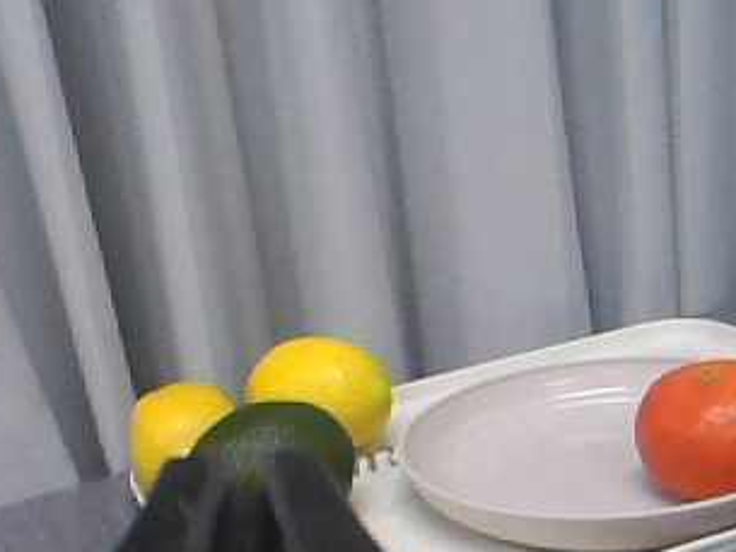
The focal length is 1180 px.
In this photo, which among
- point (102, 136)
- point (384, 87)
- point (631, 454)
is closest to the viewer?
point (631, 454)

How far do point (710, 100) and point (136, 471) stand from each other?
1.514ft

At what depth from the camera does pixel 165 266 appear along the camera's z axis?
0.716 metres

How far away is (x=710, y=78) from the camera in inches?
32.27

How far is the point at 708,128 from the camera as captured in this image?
32.55 inches

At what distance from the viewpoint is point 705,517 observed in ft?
1.623

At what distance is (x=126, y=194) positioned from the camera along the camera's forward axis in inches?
27.87

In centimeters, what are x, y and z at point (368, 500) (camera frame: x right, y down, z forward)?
(0.0, 11.4, 60.5)

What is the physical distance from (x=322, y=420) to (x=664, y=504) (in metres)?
0.159

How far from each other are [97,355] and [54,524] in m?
0.105

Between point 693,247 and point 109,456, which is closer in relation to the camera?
point 109,456

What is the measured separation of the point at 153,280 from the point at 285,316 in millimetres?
98

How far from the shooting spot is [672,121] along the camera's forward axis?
0.819 meters

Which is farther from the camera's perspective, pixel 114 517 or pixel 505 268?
pixel 505 268

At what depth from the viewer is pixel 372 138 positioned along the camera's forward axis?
0.748 m

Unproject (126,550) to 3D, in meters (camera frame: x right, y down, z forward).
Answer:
(-0.020, 0.023, 0.097)

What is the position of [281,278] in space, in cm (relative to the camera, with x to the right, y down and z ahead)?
(-5.7, 0.2, 77.0)

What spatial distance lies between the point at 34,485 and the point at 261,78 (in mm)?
283

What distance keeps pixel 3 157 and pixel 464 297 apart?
1.024ft

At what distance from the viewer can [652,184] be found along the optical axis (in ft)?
2.680

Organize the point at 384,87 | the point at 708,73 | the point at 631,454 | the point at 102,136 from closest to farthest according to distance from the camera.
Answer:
the point at 631,454
the point at 102,136
the point at 384,87
the point at 708,73

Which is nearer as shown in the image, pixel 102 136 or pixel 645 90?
pixel 102 136

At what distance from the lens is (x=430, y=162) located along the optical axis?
77.4cm
